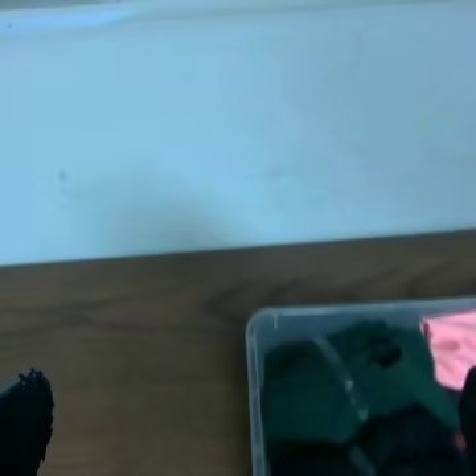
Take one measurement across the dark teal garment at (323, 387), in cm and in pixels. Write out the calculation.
Real span: about 15.6 cm
Edge pixels: (262, 396), (433, 372)
Apparent span = sqrt((433 - 262)^2 + (396 - 372)^2) = 173 px
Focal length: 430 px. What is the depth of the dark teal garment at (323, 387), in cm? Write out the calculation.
Distance from the camera = focal length * real span / apparent span = 430 * 15.6 / 173 = 38.8 cm
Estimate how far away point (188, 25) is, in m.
0.424
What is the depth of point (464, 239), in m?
0.681
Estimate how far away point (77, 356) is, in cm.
57.0
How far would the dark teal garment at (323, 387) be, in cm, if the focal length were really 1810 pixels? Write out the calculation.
Distance from the camera = focal length * real span / apparent span = 1810 * 15.6 / 173 = 163.2 cm
